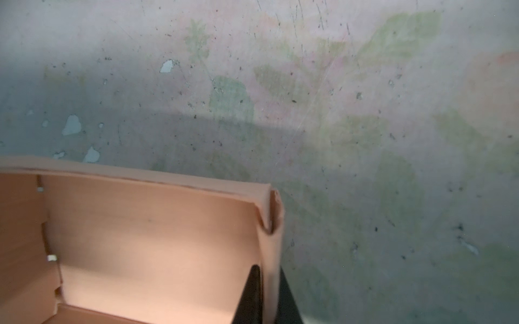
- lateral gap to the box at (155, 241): Left: 0.066m
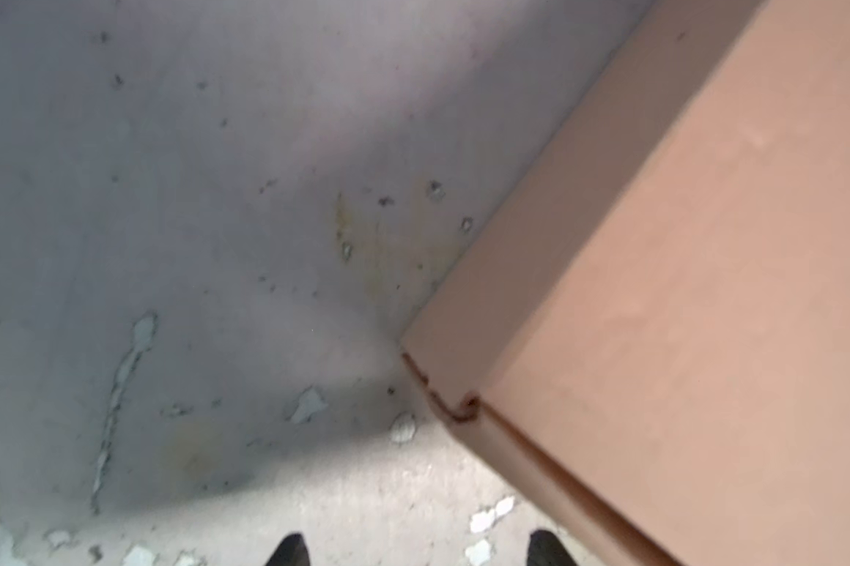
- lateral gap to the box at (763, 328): Right: 0.062m
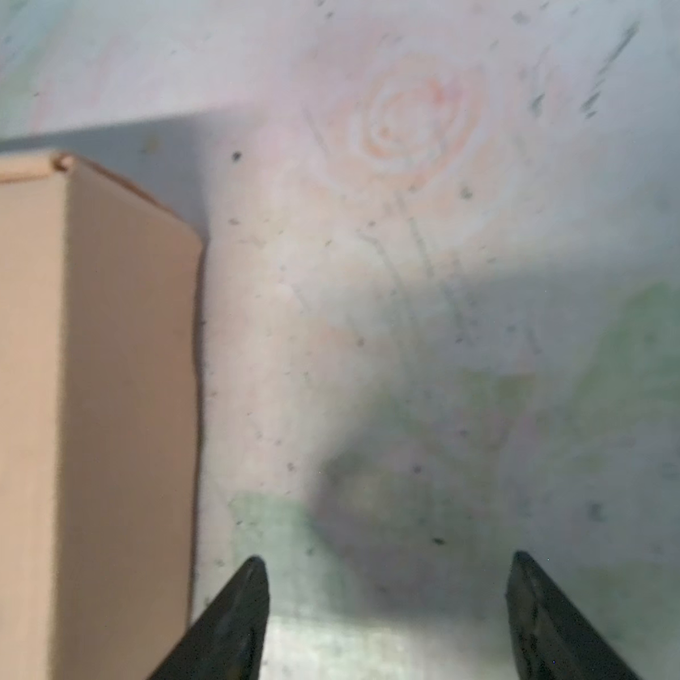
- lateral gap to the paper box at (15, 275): Left: 0.081m
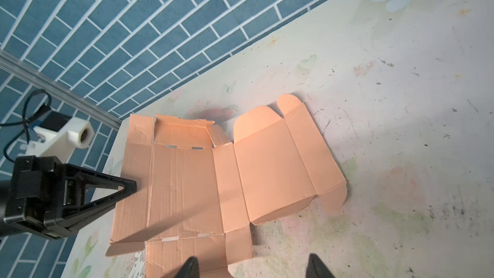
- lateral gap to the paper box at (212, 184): Left: 0.058m
